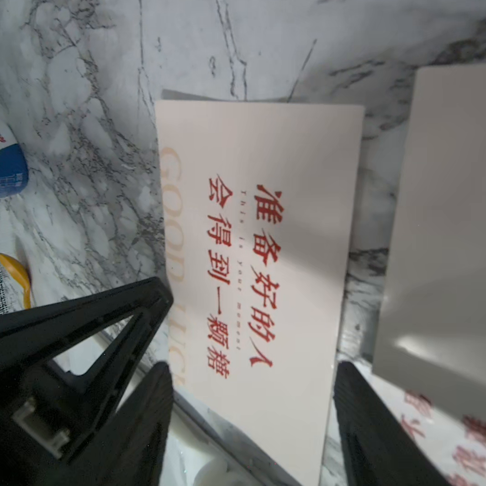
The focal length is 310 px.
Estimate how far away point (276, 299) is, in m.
0.121
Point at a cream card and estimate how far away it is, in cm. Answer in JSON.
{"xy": [258, 164], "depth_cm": 11.5}
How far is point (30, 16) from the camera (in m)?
0.207
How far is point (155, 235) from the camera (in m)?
0.166
